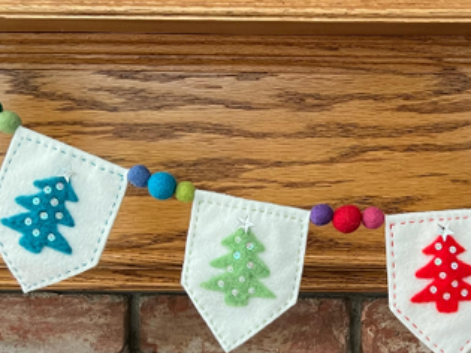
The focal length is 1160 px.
What's the distance to the blue felt christmas tree near <44, 216> from the camera position? Reply in plain English. -> That's 95.9 centimetres.
depth of the red felt christmas tree near <446, 277>
Reply in plain English. -> Around 97.3 centimetres.
Exceeds 4 centimetres in width: the blue felt christmas tree near <44, 216>? Write 1 for yes and 0 for no. -> 1
Measure how far the blue felt christmas tree near <44, 216> and the red felt christmas tree near <446, 277> are from each other. Reply in plain English. -> About 33.8 centimetres, straight-line.
